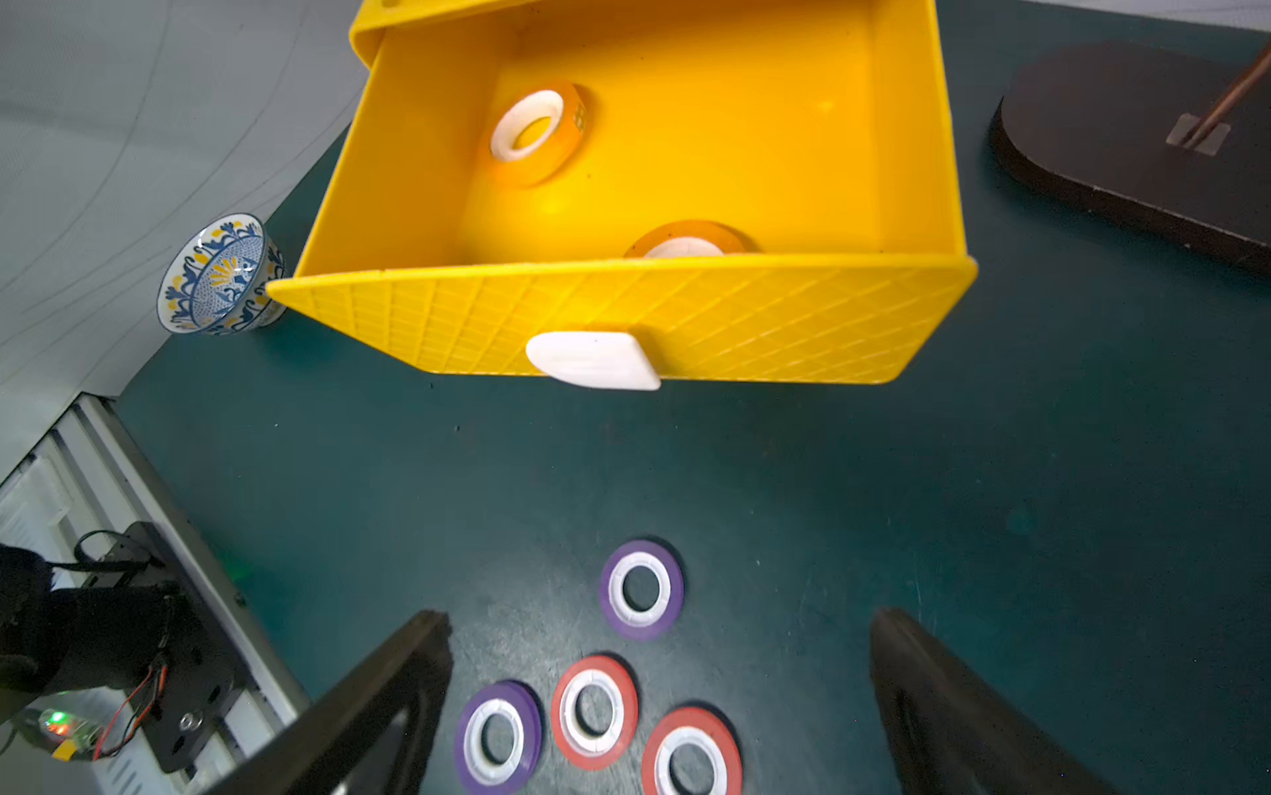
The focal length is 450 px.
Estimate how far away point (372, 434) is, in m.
0.38
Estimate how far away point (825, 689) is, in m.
0.25
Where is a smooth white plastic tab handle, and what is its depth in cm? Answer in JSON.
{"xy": [598, 360], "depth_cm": 12.3}
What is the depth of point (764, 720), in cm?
24.8
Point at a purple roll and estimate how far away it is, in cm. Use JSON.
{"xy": [637, 625], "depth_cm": 27.3}
